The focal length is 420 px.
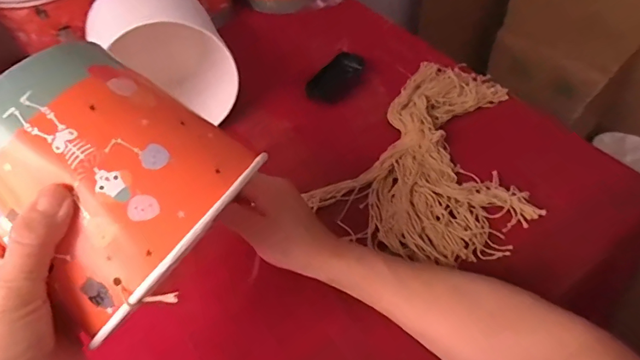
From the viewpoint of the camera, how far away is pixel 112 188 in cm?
22.9

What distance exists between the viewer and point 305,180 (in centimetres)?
60.5

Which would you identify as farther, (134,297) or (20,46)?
(20,46)

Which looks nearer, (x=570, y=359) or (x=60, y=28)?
(x=570, y=359)

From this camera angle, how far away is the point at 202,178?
248 millimetres

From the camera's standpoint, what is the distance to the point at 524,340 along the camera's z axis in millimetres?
318

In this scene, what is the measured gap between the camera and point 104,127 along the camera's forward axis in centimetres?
23.7

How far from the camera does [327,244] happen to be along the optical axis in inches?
14.53

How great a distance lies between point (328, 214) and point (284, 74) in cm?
25.9

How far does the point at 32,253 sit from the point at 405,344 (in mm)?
290

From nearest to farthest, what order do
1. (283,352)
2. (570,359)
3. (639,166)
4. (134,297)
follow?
(134,297), (570,359), (283,352), (639,166)

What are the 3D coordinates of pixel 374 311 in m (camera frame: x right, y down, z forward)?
(0.048, 0.117, 0.376)

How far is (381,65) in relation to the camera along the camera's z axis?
2.202ft

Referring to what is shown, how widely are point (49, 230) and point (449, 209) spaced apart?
1.250 ft

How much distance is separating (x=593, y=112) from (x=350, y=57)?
0.930 metres

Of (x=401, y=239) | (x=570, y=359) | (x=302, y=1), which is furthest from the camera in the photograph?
(x=302, y=1)

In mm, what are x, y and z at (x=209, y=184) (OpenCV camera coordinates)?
(-65, 2, 248)

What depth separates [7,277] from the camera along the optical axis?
20.7 centimetres

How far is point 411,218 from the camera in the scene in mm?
451

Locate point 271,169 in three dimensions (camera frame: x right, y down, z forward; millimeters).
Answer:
(-68, -14, 597)

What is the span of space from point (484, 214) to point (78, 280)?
39.9 cm

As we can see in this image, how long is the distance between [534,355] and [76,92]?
0.352 m

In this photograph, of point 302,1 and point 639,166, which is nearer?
point 302,1
